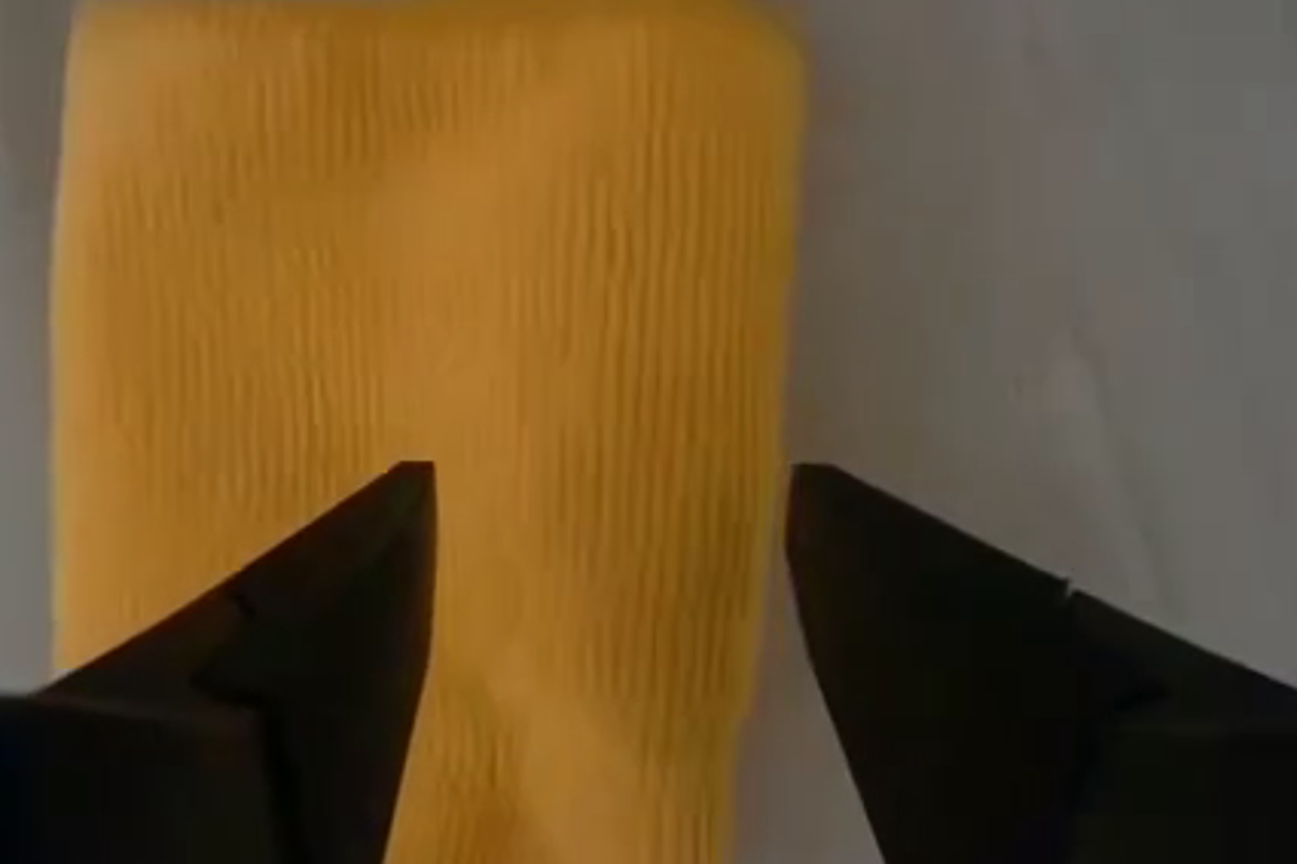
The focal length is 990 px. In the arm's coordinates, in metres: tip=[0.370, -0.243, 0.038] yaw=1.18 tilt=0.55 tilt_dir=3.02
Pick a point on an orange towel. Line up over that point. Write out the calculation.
Orange towel: pixel (422, 248)
Spot straight below the gripper: (635, 520)
Offset right in the picture ≈ -0.026 m
Offset up in the picture ≈ 0.034 m
Picture right, in the arm's axes = (cos(yaw), sin(yaw)) = (cos(1.18), sin(1.18)) = (0.381, 0.925)
Picture up, in the arm's axes = (-sin(yaw), cos(yaw)) = (-0.925, 0.381)
Move = offset right × picture right + offset up × picture up = -0.026 × (0.381, 0.925) + 0.034 × (-0.925, 0.381) = (-0.041, -0.011) m
New position = tip + move = (0.370, -0.243) + (-0.041, -0.011) = (0.329, -0.254) m
Length of the move = √((-0.041)² + (-0.011)²) = 0.042 m
Lined up before moving (within 0.02 m)? 0.042 ≥ 0.02, so no
